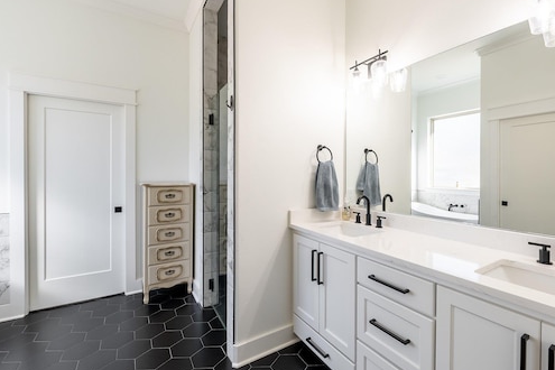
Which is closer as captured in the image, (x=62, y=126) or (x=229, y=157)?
(x=229, y=157)

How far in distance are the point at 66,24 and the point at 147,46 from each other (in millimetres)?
679

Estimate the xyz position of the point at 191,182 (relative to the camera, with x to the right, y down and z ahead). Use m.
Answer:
(-0.97, -0.04, 3.11)

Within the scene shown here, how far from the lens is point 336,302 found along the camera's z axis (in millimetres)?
1596

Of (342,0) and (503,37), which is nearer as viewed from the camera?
(503,37)

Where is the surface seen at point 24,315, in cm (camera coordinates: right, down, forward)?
(-223, 115, 256)

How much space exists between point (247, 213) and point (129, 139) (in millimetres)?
1831

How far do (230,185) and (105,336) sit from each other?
1605 mm

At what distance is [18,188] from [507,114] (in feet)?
12.1

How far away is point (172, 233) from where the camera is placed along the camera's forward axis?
288 cm

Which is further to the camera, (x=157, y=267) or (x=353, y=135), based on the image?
(x=157, y=267)

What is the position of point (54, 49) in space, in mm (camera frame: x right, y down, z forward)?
(-2074, -1275, 2587)

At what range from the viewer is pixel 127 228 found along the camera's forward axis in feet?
9.65

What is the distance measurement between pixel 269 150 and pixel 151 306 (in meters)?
2.02

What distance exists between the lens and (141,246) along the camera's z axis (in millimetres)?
3026

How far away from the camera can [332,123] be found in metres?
2.18

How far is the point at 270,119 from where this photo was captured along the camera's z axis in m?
1.91

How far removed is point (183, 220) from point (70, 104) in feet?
5.12

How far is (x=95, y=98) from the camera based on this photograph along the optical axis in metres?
2.74

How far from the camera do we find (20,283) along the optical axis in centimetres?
253

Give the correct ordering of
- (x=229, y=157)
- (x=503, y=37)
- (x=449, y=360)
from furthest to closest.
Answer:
(x=229, y=157)
(x=503, y=37)
(x=449, y=360)

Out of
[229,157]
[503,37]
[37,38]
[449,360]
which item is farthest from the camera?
[37,38]

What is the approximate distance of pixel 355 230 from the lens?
6.64ft
